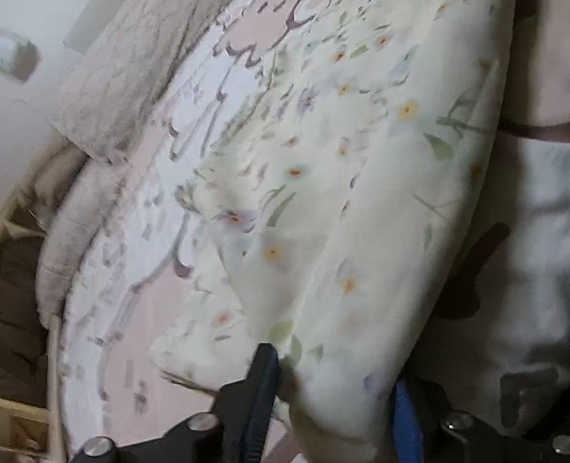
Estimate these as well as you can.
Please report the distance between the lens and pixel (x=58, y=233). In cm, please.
76.4 cm or so.
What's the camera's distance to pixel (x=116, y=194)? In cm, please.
It's 72.6 cm away.
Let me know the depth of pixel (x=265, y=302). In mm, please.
The depth is 150 mm.
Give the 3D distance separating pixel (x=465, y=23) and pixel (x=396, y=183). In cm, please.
8.5 cm
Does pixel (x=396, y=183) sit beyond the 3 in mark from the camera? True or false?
True
